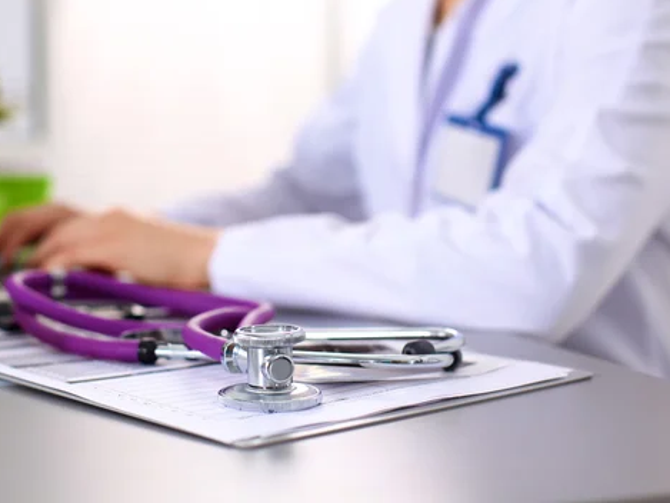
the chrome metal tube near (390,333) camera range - 32.0 in
